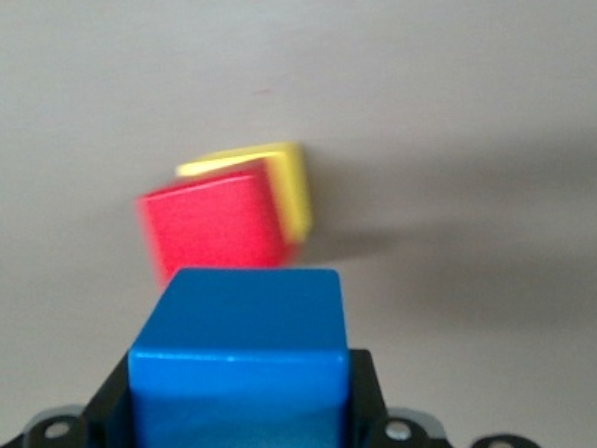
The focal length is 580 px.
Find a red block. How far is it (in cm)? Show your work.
Pixel: (215, 221)
Edge pixels: (149, 246), (275, 210)
Size in pixels = √((275 - 149)² + (246 - 210)²) = 131 px
True size ≈ 5.5 cm
Distance from the camera = focal length × true size / size in pixels = 580 × 5.5 / 131 = 24.4 cm
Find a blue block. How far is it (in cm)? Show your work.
Pixel: (237, 362)
Edge pixels: (133, 398), (346, 398)
Size in pixels = 346 - 133 = 213 px
True size ≈ 4.8 cm
Distance from the camera = focal length × true size / size in pixels = 580 × 4.8 / 213 = 13.1 cm
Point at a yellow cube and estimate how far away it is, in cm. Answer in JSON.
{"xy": [283, 155], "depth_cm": 30.8}
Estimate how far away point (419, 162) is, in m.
0.313
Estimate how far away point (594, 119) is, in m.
0.295
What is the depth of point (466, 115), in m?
0.305
